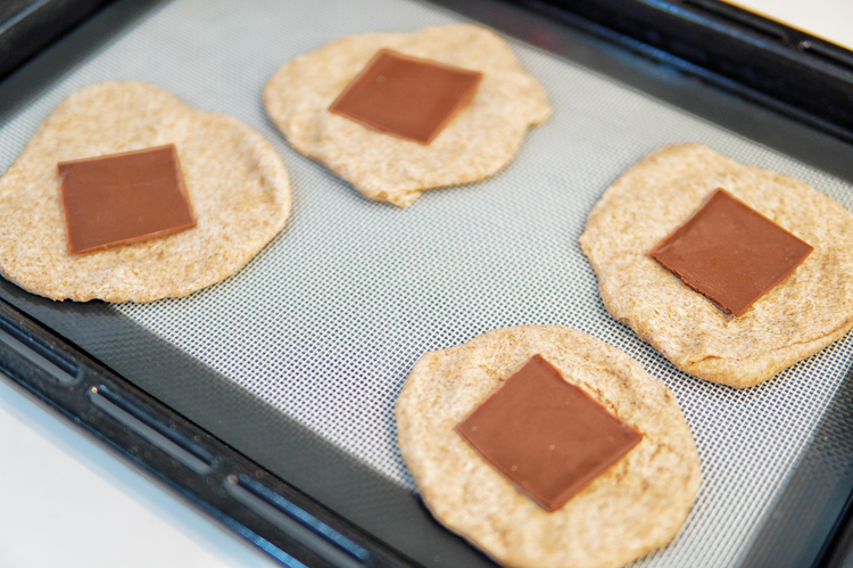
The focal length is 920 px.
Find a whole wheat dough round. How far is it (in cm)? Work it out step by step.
Pixel: (394, 154)
Edge pixels: (271, 115), (548, 108)
Size in the image = sqrt((548 - 271)^2 + (115 - 108)^2) = 277 px
True size: about 10.4 cm
Distance from the camera = focal length * true size / size in the image = 920 * 10.4 / 277 = 34.5 cm
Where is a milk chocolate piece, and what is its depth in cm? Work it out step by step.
Pixel: (547, 435)
Edge pixels: (474, 410), (620, 458)
Size in the image = sqrt((620 - 474)^2 + (458 - 410)^2) = 154 px
True size: about 4.5 cm
Distance from the camera = focal length * true size / size in the image = 920 * 4.5 / 154 = 26.9 cm
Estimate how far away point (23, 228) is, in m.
0.314
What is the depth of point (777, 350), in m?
0.290
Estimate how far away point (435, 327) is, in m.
0.307
